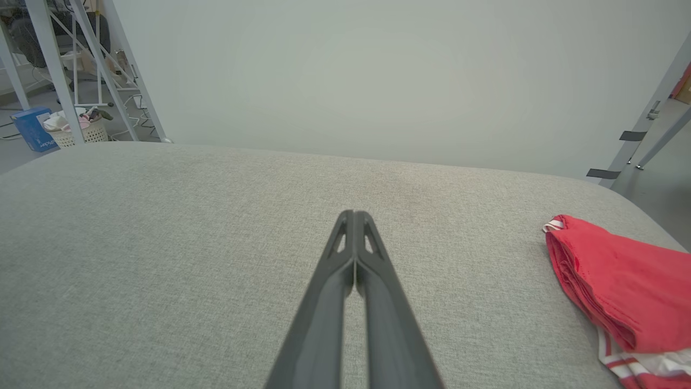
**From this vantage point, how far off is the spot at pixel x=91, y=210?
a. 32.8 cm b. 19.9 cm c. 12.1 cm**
a. 32.8 cm

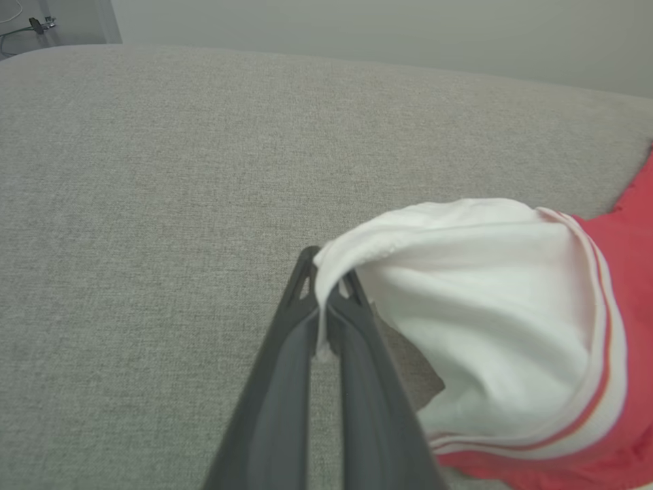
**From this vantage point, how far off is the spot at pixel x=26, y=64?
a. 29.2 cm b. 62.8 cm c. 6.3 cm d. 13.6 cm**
a. 29.2 cm

